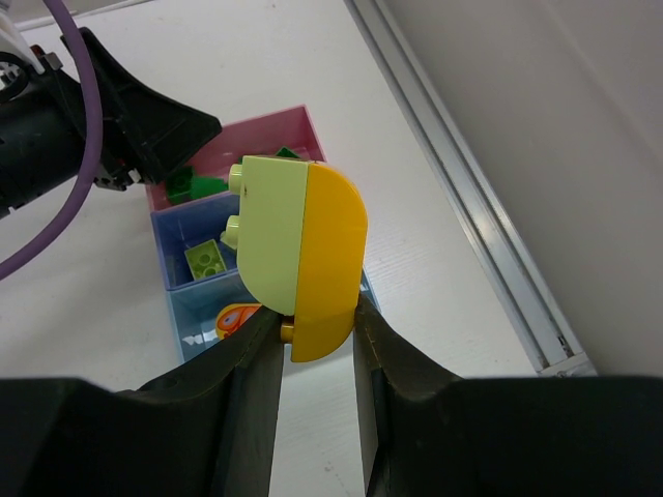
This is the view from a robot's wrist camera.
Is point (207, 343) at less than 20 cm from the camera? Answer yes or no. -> No.
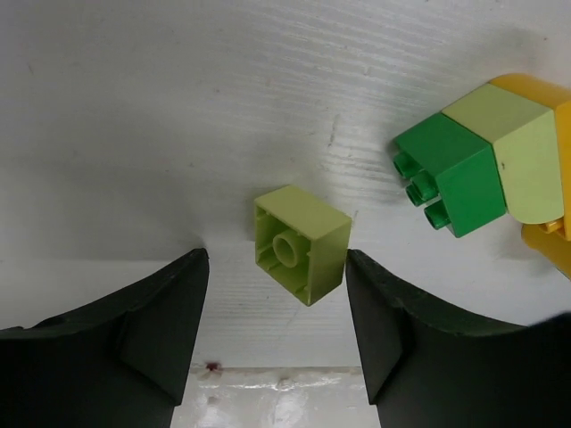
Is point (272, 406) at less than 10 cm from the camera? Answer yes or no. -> No.
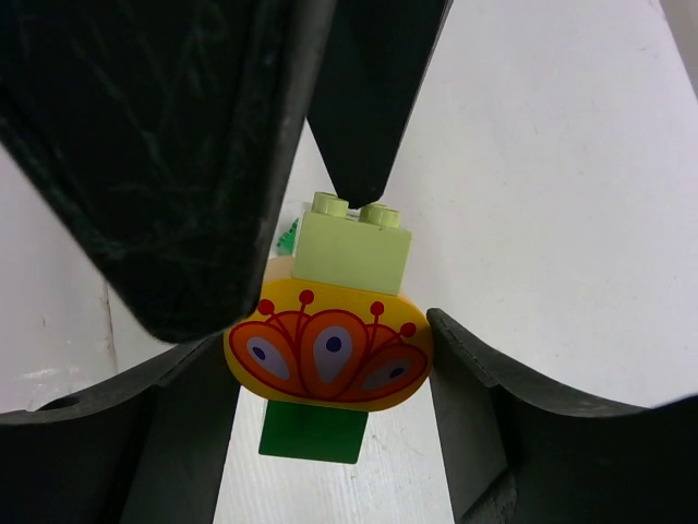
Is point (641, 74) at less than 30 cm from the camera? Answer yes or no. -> No.
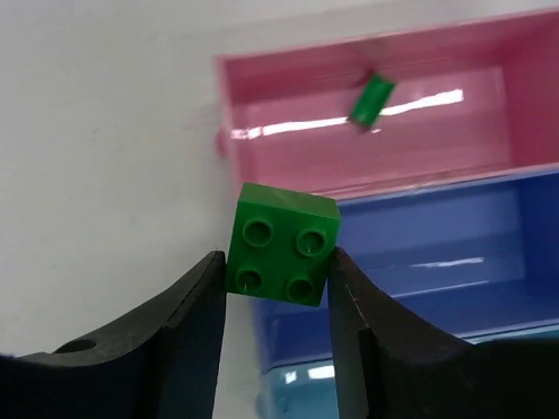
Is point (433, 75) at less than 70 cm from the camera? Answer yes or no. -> Yes.
